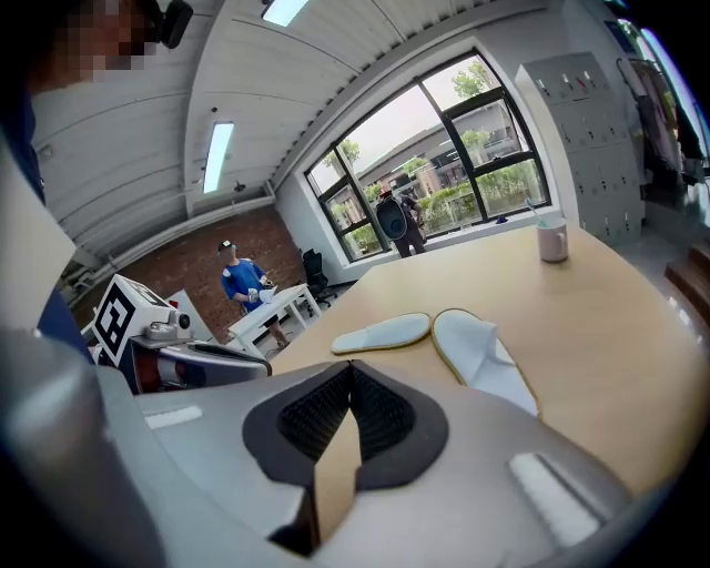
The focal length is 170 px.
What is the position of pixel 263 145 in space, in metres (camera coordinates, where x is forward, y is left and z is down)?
(1.927, 1.344, -1.988)

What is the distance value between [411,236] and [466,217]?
0.96 m

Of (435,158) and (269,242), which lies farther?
(269,242)

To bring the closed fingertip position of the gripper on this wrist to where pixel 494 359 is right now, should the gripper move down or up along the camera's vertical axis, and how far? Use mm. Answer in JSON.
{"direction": "down", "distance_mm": 65}

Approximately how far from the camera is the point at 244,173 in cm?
229.6

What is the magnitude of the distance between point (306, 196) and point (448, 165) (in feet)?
7.93

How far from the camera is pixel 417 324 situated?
353 millimetres

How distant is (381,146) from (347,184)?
0.83 m

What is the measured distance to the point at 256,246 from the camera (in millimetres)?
3134

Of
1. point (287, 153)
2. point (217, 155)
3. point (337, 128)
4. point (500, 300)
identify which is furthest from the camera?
point (287, 153)

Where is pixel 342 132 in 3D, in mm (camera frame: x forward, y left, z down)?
(2147, 178, -2316)

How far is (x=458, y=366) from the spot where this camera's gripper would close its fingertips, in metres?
0.22

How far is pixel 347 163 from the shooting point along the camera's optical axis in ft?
7.96

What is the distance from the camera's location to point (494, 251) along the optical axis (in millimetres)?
468

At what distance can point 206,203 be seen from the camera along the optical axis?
2316 mm

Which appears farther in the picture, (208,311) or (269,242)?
(269,242)

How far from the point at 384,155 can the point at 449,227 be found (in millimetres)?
1462

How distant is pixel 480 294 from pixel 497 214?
224.6 centimetres

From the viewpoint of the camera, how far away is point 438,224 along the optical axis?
2.27m

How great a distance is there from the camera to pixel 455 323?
28.2 cm

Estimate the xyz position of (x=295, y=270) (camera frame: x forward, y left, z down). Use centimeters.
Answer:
(371.7, 132.8, -20.1)

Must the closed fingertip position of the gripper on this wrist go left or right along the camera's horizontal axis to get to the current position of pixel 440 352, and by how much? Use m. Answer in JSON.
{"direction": "right", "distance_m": 0.162}

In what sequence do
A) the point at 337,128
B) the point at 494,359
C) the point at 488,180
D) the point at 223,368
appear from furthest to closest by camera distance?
the point at 337,128 → the point at 488,180 → the point at 494,359 → the point at 223,368

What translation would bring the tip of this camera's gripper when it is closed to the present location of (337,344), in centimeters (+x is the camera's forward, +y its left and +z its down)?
(32.6, 3.5, 12.4)

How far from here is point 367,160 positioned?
7.676 ft

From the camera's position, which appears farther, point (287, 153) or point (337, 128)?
point (287, 153)

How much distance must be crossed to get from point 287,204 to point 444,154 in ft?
9.91
